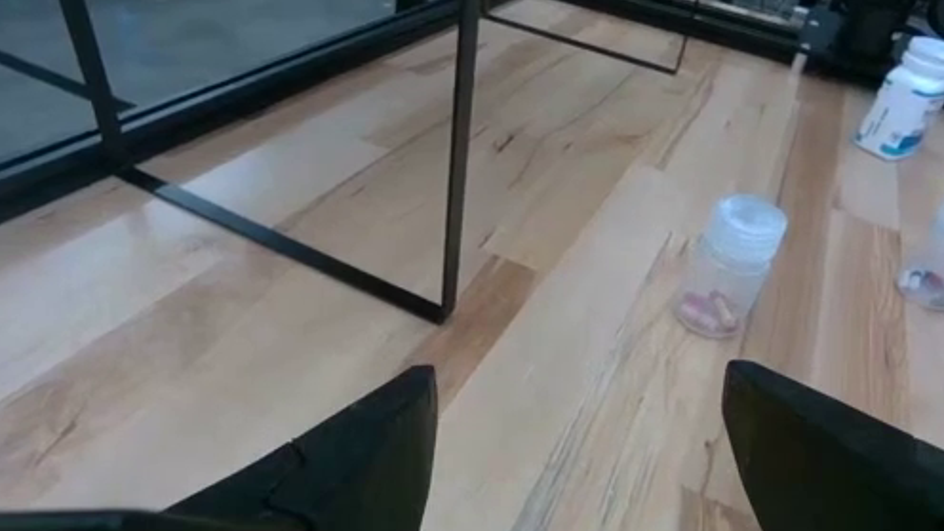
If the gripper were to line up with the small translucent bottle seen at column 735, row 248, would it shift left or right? Right
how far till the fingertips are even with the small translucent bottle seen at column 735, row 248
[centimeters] About 15.7 centimeters
